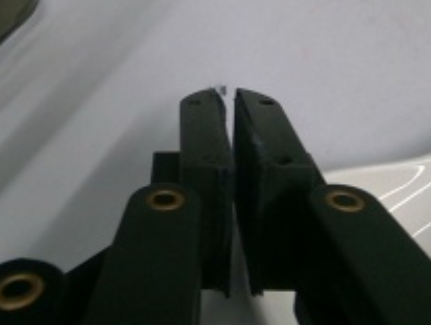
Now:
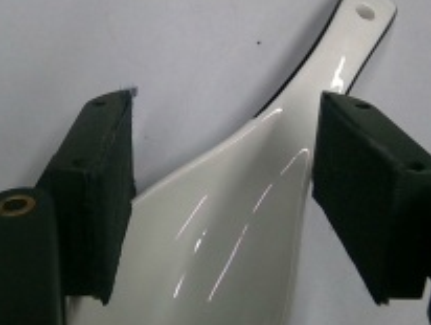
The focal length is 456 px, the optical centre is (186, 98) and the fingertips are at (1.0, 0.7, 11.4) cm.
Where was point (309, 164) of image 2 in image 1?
out of view
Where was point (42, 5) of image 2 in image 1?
[247, 16]
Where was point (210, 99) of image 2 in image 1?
[389, 127]
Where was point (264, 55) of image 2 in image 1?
out of view
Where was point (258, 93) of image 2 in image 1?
out of view
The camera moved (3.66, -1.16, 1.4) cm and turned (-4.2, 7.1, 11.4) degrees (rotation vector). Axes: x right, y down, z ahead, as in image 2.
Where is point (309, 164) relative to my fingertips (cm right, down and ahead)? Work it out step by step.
Same point in image 1: out of view, so can't triangulate
Depth by eye ~ 10.7 cm
Right of the camera = (x - centre x) * depth / focal length = (309 - 186) * 10.7 / 456 = 2.9 cm
Down from the camera = (y - centre y) * depth / focal length = (164 - 98) * 10.7 / 456 = 1.5 cm
Offset = (right, down, depth) - fingertips = (2.9, 1.5, 10.7) - (1.0, 0.7, 11.4) = (1.9, 0.8, -0.7) cm
Between the fingers? yes
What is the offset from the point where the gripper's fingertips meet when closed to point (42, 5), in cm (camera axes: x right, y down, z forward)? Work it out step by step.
Same point in image 1: (247, 16)
Lens distortion: small
With the camera's turn undone = (247, 16) rotated by (4.2, -7.1, -11.4) degrees = (170, -23)
Shift in x = 170 - 42 = 128 px
Pixels from centre = 170 - 186 = -16 px
Depth = (focal length * move right - pixels from centre * move ahead) / shift = (456 * 3.66 - (-16) * 1.4) / 128 = (1668.96 - (-22.4)) / 128 = 1691.36 / 128 = 13.2 cm
Right of the camera = (x - centre x) * depth / focal length = (42 - 186) * 13.2 / 456 = -4.2 cm
Down from the camera = (y - centre y) * depth / focal length = (5 - 98) * 13.2 / 456 = -2.7 cm
Offset = (right, down, depth) - fingertips = (-4.2, -2.7, 13.2) - (1.0, 0.7, 11.4) = (-5.2, -3.4, 1.8) cm
Between the fingers? no
